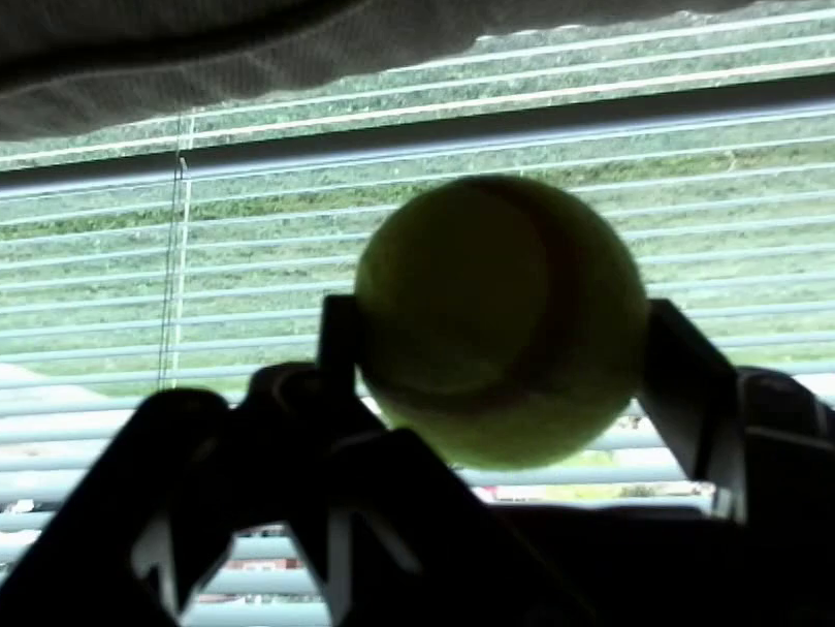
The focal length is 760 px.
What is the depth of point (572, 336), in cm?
13.3
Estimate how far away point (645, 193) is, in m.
0.53
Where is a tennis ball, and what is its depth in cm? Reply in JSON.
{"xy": [501, 292], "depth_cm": 13.5}
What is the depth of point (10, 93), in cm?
24.9
